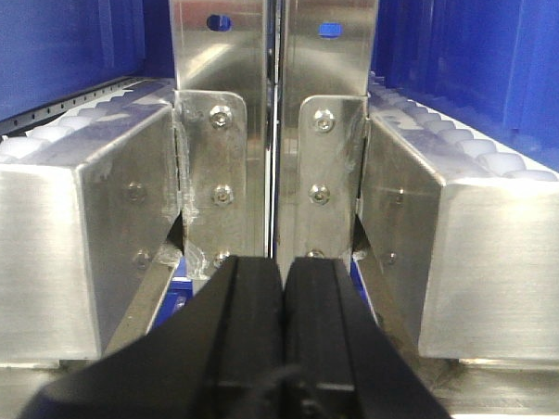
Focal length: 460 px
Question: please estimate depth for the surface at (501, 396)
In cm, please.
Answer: 18 cm

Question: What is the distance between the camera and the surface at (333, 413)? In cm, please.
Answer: 7 cm

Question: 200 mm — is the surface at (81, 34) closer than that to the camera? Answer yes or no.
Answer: no

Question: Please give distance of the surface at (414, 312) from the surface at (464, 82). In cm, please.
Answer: 28 cm

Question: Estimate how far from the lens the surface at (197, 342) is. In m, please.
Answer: 0.07 m

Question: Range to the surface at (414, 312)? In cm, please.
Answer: 14 cm

